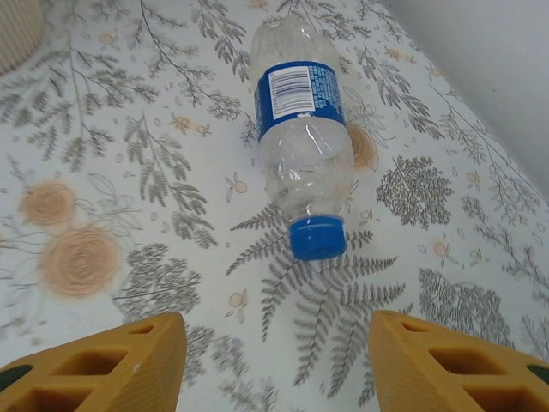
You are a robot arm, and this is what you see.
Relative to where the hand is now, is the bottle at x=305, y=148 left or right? It's right for the bottle at x=305, y=148.
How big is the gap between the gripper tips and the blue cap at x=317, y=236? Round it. About 9 centimetres.
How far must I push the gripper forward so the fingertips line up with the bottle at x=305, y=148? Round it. Looks like 11 centimetres.
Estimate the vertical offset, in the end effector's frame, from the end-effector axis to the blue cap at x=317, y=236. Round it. Go 2 centimetres down.
